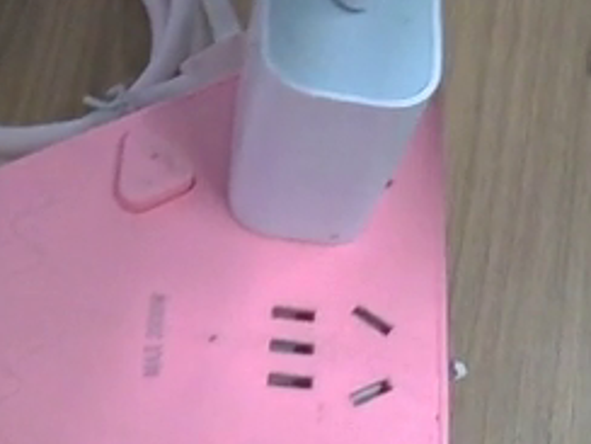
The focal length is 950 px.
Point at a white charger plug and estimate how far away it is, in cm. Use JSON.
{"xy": [337, 86], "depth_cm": 13.6}
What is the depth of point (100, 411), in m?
0.15
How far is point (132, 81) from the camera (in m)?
0.25
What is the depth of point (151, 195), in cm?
16.9
